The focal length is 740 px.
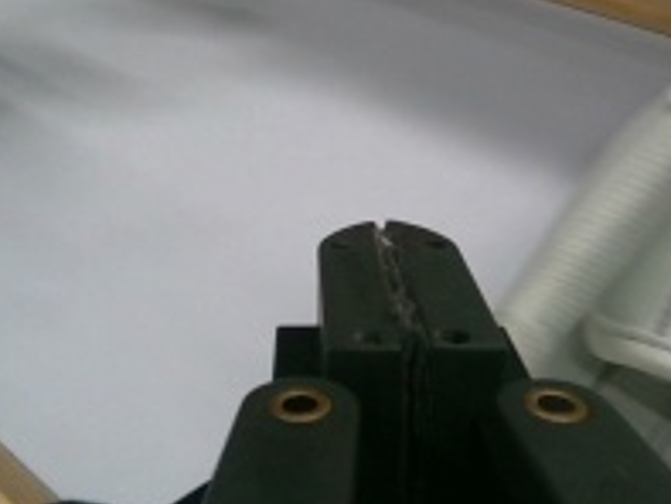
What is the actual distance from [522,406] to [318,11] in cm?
31.4

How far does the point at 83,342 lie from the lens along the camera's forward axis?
0.23m

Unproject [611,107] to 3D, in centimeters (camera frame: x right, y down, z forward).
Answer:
(10.9, -5.7, 29.4)

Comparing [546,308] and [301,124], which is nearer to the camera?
[546,308]

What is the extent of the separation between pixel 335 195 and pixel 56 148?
0.381 feet

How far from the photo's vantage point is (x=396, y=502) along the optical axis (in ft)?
0.27

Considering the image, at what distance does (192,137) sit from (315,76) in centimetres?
6.2

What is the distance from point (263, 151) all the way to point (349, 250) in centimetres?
18.5

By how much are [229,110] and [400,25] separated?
0.10 metres

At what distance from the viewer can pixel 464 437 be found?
0.08 meters

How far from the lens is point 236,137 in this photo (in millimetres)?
291

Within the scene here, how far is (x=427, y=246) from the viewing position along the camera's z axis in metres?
0.11

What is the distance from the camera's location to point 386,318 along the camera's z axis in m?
0.09

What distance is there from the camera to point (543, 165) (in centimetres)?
27.3

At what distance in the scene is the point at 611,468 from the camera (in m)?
0.06

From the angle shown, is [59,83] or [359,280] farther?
[59,83]

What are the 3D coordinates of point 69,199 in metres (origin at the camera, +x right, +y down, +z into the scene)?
(-0.098, -0.020, 0.272)

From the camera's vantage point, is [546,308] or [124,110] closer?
[546,308]

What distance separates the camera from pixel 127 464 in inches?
7.79

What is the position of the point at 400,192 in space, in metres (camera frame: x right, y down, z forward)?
(0.023, -0.021, 0.266)

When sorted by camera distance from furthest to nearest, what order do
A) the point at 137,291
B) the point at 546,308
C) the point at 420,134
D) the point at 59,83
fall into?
the point at 59,83 > the point at 420,134 > the point at 137,291 > the point at 546,308

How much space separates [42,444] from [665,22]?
0.981 ft

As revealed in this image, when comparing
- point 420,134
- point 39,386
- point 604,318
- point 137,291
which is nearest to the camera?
point 604,318
